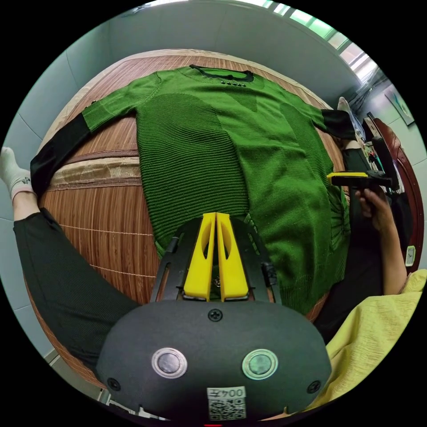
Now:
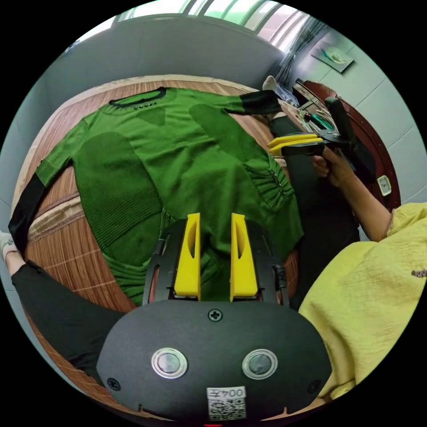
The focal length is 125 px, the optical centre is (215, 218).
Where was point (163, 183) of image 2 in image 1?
[254, 182]
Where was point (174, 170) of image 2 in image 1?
[268, 171]
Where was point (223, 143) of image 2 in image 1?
[310, 159]
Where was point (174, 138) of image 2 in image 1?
[268, 132]
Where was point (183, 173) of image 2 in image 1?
[276, 179]
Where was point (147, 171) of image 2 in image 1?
[239, 161]
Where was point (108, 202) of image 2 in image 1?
[180, 180]
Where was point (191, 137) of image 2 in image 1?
[284, 139]
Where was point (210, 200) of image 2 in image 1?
[294, 221]
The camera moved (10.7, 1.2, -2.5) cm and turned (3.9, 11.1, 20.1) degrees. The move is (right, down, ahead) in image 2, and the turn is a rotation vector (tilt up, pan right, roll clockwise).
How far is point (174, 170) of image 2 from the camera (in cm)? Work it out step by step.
Same point in image 1: (268, 171)
Lens distortion: too large to triangulate
Depth ≈ 24.2 cm
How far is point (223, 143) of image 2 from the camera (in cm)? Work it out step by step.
Same point in image 1: (310, 159)
Lens distortion: too large to triangulate
Depth ≈ 31.5 cm
